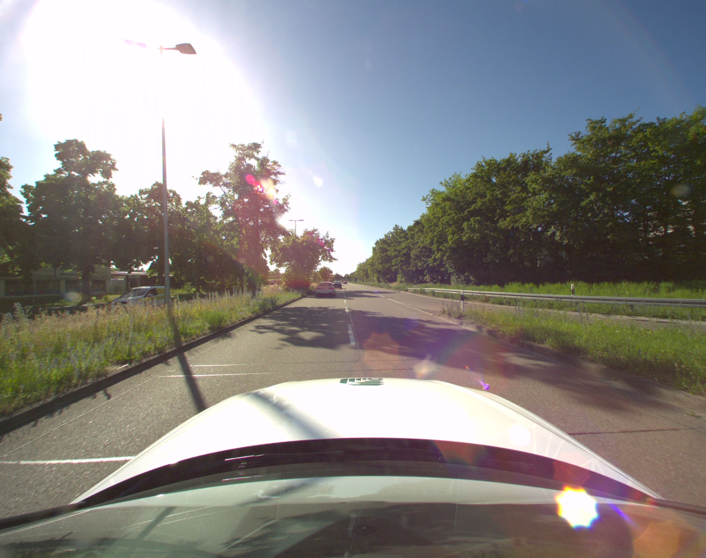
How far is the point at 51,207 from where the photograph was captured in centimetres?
2295

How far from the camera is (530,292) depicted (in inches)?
699

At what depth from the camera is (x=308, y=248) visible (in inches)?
1311

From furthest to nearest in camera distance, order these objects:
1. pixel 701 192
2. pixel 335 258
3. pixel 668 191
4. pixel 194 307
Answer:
pixel 335 258 → pixel 668 191 → pixel 701 192 → pixel 194 307

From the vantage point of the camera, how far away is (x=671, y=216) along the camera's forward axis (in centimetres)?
1906

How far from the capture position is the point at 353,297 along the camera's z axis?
24.4m

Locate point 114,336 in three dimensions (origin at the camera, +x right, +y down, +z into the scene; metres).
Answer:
(-5.01, 1.20, 5.44)

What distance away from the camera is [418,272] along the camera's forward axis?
1766 inches

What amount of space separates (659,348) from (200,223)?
54.9m

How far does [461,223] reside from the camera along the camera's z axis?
2939cm

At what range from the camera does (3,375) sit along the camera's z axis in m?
3.65

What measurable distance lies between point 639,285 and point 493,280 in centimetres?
1106

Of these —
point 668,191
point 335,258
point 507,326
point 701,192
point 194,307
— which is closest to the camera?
point 507,326

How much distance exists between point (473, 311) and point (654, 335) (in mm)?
4504

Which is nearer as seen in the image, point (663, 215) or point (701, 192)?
point (701, 192)

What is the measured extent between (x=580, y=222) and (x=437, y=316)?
14.2 meters

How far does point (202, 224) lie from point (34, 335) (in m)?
48.1

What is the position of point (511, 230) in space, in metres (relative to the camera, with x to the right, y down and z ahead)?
(15.69, -4.69, 26.92)

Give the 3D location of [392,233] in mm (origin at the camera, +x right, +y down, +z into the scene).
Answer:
(6989, -8904, 54041)

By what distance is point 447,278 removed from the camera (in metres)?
33.7

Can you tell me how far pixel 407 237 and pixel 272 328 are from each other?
41.7 meters

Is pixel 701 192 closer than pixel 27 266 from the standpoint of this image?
Yes

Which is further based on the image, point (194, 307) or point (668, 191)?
point (668, 191)
